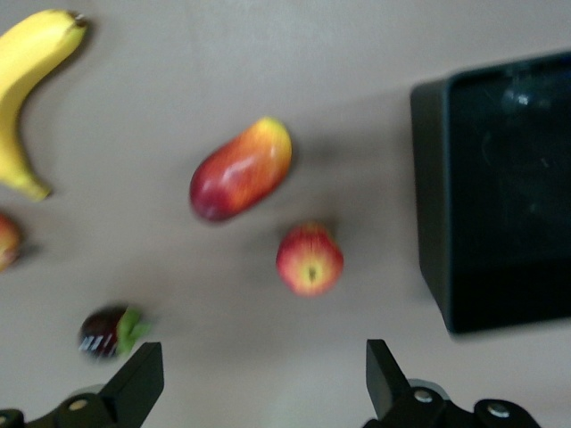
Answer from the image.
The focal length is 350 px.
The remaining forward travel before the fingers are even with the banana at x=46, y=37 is 15 centimetres.
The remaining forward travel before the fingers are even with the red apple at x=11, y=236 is 21 centimetres.
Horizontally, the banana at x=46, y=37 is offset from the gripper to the left.
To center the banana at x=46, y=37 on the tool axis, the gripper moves 20 centimetres to the left and 20 centimetres up.
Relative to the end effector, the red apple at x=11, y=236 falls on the left.
